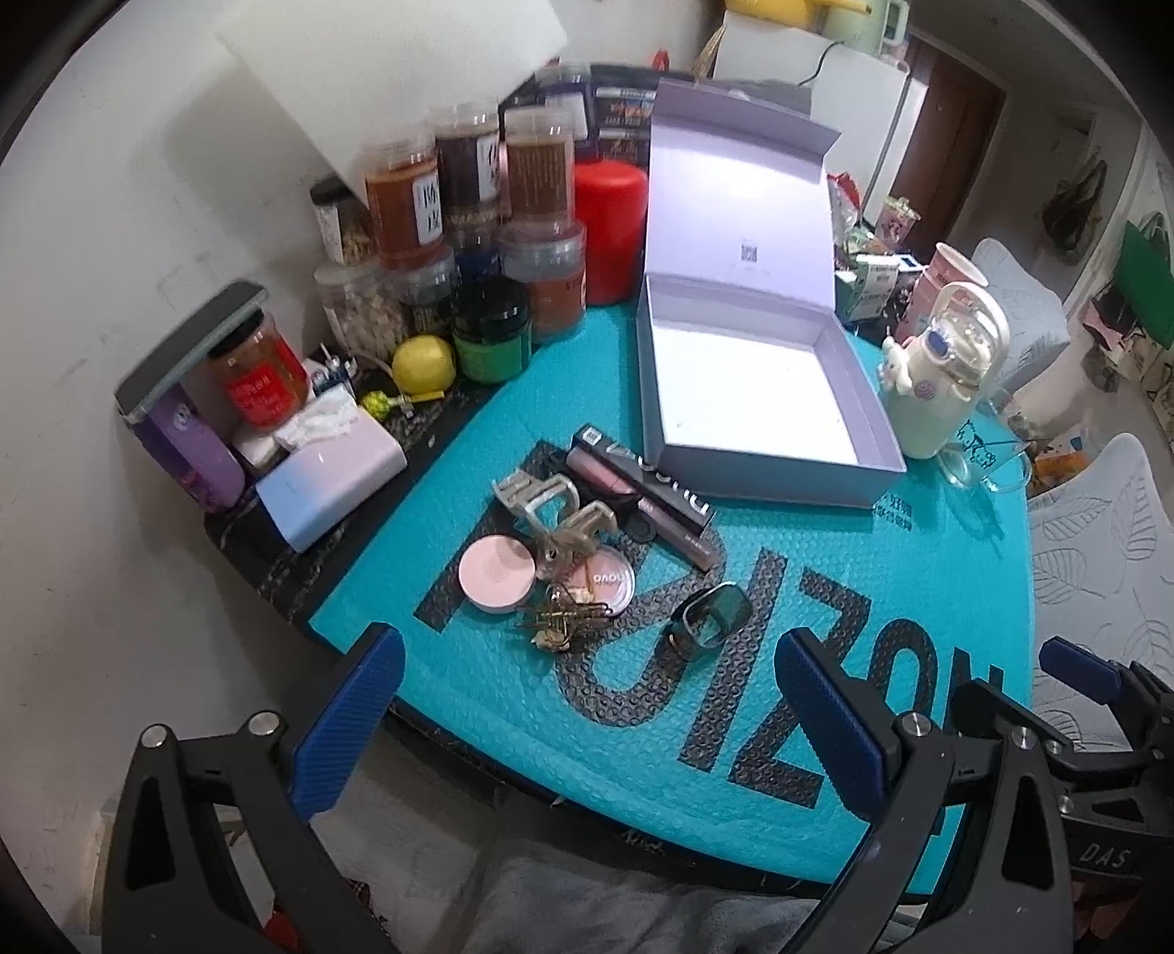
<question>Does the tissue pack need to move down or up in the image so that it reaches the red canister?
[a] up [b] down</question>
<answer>[a]</answer>
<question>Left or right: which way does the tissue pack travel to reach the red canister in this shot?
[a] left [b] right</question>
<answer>[b]</answer>
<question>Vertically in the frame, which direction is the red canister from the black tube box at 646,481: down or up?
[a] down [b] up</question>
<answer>[b]</answer>
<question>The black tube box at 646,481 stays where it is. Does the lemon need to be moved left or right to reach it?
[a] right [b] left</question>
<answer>[a]</answer>
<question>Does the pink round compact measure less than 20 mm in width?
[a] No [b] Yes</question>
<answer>[a]</answer>
